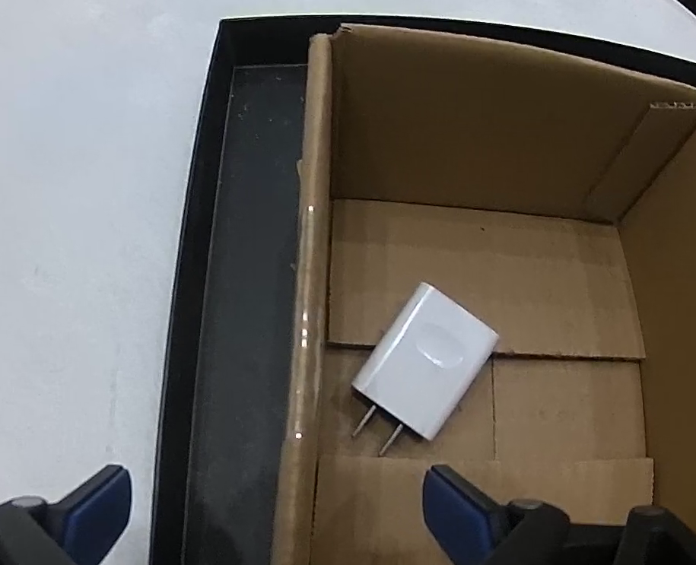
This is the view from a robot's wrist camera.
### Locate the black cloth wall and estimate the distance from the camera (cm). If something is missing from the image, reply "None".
None

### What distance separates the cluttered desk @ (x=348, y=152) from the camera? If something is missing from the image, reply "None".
None

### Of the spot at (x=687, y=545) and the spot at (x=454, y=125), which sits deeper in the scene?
the spot at (x=454, y=125)

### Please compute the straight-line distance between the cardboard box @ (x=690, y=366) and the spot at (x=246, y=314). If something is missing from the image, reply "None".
around 17.6 cm

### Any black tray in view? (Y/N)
Y

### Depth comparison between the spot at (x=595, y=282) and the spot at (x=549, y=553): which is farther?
the spot at (x=595, y=282)

